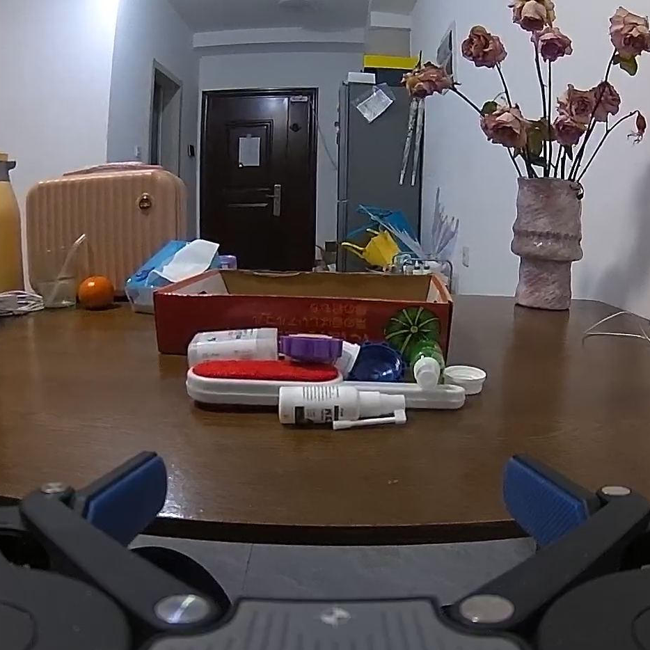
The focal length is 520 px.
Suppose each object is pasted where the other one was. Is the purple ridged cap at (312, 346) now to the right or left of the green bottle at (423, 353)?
right
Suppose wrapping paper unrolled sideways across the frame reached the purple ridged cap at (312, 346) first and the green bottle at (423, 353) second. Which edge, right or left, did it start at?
left
